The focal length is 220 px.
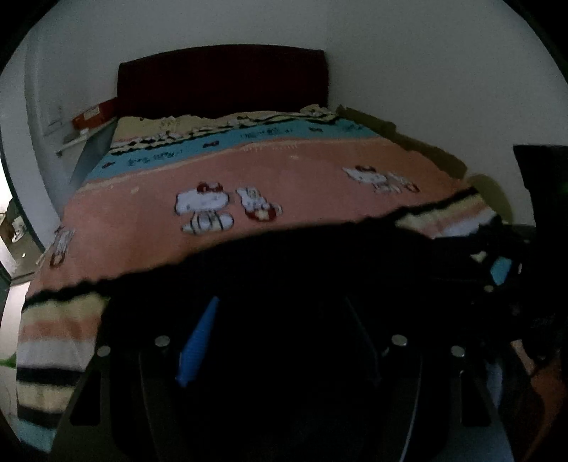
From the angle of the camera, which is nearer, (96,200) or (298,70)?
(96,200)

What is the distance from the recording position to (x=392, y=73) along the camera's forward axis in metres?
0.805

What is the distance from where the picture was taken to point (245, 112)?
3.970 ft

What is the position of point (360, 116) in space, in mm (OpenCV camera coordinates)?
(507, -788, 1162)

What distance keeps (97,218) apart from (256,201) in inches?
17.84

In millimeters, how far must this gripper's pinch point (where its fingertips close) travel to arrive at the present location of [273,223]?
360

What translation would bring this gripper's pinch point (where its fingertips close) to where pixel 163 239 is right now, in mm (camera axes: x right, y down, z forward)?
(-233, -35, 259)

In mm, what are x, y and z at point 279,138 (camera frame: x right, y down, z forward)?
(-7, -464, 920)

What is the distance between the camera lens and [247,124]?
3.459 feet

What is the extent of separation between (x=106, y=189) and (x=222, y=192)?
45.5 centimetres

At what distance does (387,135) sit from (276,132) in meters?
0.625

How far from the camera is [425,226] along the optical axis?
0.473m

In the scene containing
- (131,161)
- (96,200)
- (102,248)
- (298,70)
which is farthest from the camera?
(298,70)

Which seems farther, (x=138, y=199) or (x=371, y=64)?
(x=371, y=64)

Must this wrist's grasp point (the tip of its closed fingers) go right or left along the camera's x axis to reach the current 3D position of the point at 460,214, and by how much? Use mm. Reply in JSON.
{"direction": "right", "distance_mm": 564}

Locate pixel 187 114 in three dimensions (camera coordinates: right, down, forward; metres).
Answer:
(-0.590, -0.786, 1.114)

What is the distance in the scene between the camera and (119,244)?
36.5 cm

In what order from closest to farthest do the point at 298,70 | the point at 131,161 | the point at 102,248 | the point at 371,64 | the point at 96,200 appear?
the point at 102,248, the point at 96,200, the point at 131,161, the point at 371,64, the point at 298,70

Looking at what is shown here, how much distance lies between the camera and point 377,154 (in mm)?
841

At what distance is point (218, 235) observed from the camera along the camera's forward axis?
0.431 metres

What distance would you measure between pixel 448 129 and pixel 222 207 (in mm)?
997

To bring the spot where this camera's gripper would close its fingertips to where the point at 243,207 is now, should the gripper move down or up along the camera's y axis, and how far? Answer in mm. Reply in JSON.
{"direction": "up", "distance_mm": 112}

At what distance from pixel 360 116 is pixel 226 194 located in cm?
111.9

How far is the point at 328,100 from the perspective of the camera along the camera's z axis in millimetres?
1404

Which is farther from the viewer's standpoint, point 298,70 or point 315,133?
point 298,70

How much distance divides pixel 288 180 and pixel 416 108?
826mm

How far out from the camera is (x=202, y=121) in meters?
1.082
